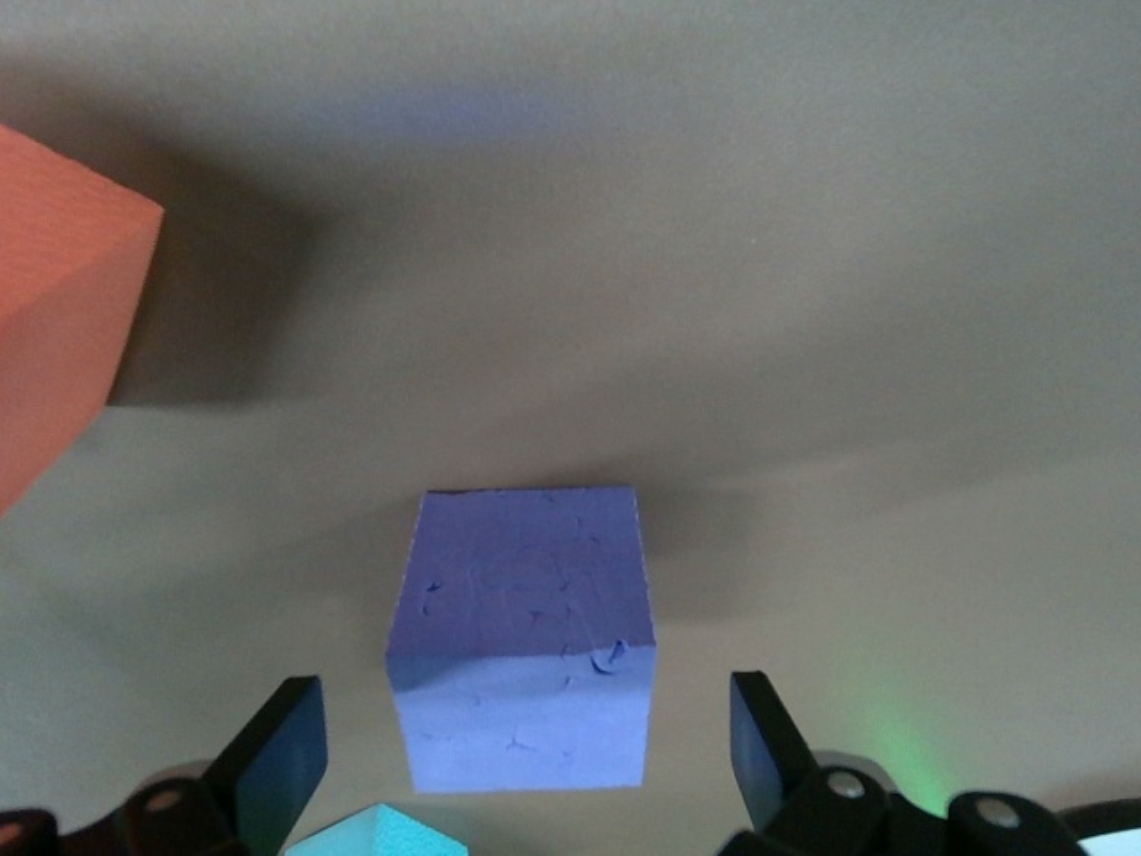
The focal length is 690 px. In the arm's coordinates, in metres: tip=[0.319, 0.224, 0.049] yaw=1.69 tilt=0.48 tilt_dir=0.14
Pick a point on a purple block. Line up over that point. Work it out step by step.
Purple block: at (521, 641)
Going straight down, the gripper lands at: (529, 682)
Error right in the image ≈ -0.001 m
Error up in the image ≈ 0.016 m
Image right, in the arm's axes = (cos(yaw), sin(yaw)) = (cos(1.69), sin(1.69)) = (-0.119, 0.993)
Image up, in the arm's axes = (-sin(yaw), cos(yaw)) = (-0.993, -0.119)
Move = error right × image right + error up × image up = -0.001 × (-0.119, 0.993) + 0.016 × (-0.993, -0.119) = (-0.016, -0.003) m
Goal = tip + move = (0.319, 0.224) + (-0.016, -0.003) = (0.303, 0.221) m
Distance to move = √((-0.016)² + (-0.003)²) = 0.016 m
Lined up to begin with (within 0.02 m)? 0.016 < 0.02, so yes
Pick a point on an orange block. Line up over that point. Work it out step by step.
Orange block: at (77, 232)
Going straight down, the gripper lands at: (529, 682)
Error right in the image ≈ -0.085 m
Error up in the image ≈ 0.099 m
Image right, in the arm's axes = (cos(yaw), sin(yaw)) = (cos(1.69), sin(1.69)) = (-0.119, 0.993)
Image up, in the arm's axes = (-sin(yaw), cos(yaw)) = (-0.993, -0.119)
Move = error right × image right + error up × image up = -0.085 × (-0.119, 0.993) + 0.099 × (-0.993, -0.119) = (-0.088, -0.096) m
Goal = tip + move = (0.319, 0.224) + (-0.088, -0.096) = (0.231, 0.128) m
Distance to move = √((-0.088)² + (-0.096)²) = 0.130 m
Lined up to begin with (within 0.02 m)? 0.130 ≥ 0.02, so no
